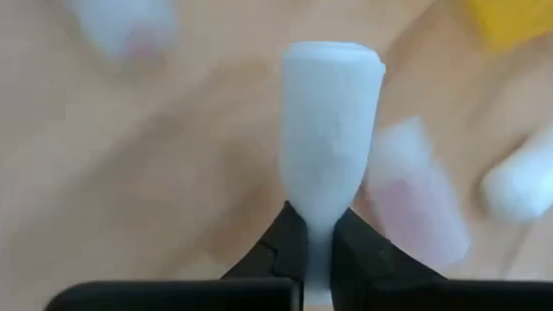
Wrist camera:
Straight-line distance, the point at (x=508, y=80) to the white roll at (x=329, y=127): 18.8 centimetres.
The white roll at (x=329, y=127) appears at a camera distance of 8.6 centimetres.
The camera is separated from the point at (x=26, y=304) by 10.6 centimetres.
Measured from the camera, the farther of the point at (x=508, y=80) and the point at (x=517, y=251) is the point at (x=508, y=80).
